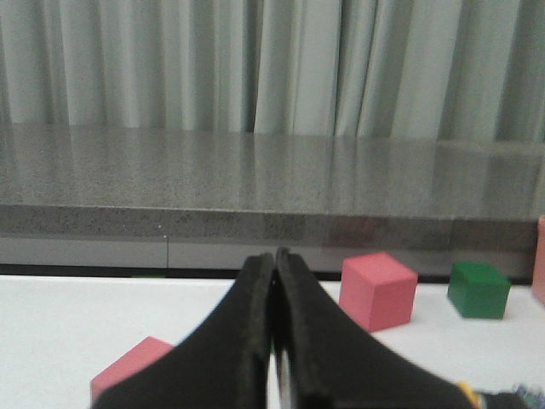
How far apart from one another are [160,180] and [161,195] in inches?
3.14

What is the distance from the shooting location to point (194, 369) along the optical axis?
0.07 metres

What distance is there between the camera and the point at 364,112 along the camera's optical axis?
114.5 cm

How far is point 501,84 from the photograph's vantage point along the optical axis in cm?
111.9

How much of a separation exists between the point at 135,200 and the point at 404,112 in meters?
0.87

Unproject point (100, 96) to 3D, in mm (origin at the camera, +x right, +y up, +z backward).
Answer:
(-460, 236, -1116)

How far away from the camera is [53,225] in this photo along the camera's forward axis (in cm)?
52.8

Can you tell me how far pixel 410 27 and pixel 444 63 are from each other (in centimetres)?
12.8

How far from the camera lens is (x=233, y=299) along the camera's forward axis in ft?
0.31

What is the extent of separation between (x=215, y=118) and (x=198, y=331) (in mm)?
1116

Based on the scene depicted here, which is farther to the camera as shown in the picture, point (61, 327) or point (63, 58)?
point (63, 58)

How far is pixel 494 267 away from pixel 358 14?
71.7cm

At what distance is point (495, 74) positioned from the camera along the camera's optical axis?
1121 mm

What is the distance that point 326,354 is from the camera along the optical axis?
0.07 metres

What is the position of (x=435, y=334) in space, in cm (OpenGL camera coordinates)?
(17.9, -16.4, -46.5)

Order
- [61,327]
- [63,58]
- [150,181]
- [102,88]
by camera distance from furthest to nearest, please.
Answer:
[102,88]
[63,58]
[150,181]
[61,327]

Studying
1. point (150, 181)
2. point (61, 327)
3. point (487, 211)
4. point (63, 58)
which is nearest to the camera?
point (61, 327)

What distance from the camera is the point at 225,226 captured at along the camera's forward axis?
1.764ft

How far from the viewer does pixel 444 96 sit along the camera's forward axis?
112.7cm

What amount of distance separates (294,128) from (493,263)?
686 mm

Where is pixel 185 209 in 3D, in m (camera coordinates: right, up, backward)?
(-0.111, -0.030, -0.529)

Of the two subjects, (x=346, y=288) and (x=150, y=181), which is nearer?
(x=346, y=288)

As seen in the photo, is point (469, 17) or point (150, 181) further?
point (469, 17)
